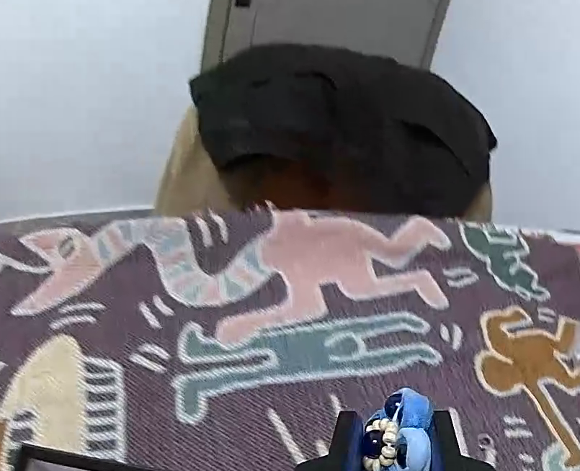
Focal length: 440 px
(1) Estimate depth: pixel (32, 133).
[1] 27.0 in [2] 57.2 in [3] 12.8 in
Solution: 2
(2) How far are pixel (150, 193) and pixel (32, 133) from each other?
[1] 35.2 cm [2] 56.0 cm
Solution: 2
